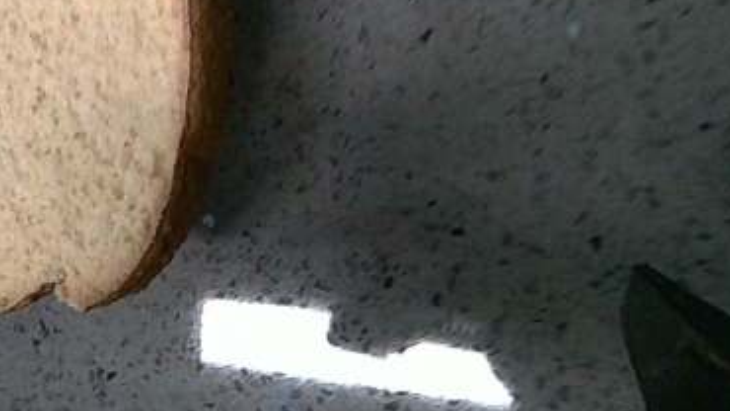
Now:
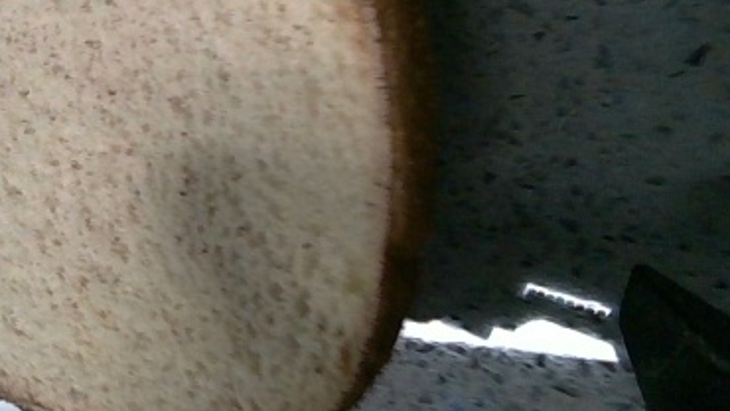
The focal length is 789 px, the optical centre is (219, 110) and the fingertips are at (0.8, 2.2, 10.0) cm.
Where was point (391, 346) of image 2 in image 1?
[184, 228]
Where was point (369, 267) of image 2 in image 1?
[169, 158]
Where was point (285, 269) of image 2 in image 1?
[108, 164]
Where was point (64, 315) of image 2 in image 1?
out of view
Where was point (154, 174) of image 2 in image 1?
[13, 94]
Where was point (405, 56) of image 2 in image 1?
[207, 3]
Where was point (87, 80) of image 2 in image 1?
out of view
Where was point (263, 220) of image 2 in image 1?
[95, 127]
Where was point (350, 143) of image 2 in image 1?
[162, 66]
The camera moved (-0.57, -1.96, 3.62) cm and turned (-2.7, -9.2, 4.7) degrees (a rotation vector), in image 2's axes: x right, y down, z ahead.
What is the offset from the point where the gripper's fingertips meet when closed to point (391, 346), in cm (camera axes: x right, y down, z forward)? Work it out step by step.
In image 1: (184, 228)
Lens distortion: small
With the camera's turn undone = (184, 228) rotated by (2.7, 9.2, -4.7) degrees = (319, 188)
Shift in y = 188 - 346 = -158 px
Pixels from centre = 188 - 110 = 78 px
Depth = (focal length * move down - pixels from centre * move ahead) / shift = (789 * (-1.96) - 78 * 3.62) / (-158) = (-1546.44 - 282.36) / (-158) = -1828.8 / (-158) = 11.6 cm
Right of the camera = (x - centre x) * depth / focal length = (391 - 219) * 11.6 / 789 = 2.5 cm
Down from the camera = (y - centre y) * depth / focal length = (346 - 110) * 11.6 / 789 = 3.5 cm
From the fingertips = (right, down, depth) - fingertips = (2.5, 3.5, 11.6) - (0.8, 2.2, 10.0) = (1.7, 1.3, 1.6) cm
Would closing now pinch that exact spot? no
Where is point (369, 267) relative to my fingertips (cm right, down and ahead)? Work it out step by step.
In image 1: (169, 158)
Lens distortion: small
With the camera's turn undone = (169, 158) rotated by (2.7, 9.2, -4.7) degrees = (298, 120)
Shift in y = 120 - 267 = -147 px
Pixels from centre = 120 - 110 = 10 px
Depth = (focal length * move down - pixels from centre * move ahead) / shift = (789 * (-1.96) - 10 * 3.62) / (-147) = (-1546.44 - 36.2) / (-147) = -1582.64 / (-147) = 10.8 cm
Right of the camera = (x - centre x) * depth / focal length = (369 - 219) * 10.8 / 789 = 2.1 cm
Down from the camera = (y - centre y) * depth / focal length = (267 - 110) * 10.8 / 789 = 2.1 cm
From the fingertips = (right, down, depth) - fingertips = (2.1, 2.1, 10.8) - (0.8, 2.2, 10.0) = (1.3, -0.1, 0.8) cm
Would closing now pinch that exact spot? maybe
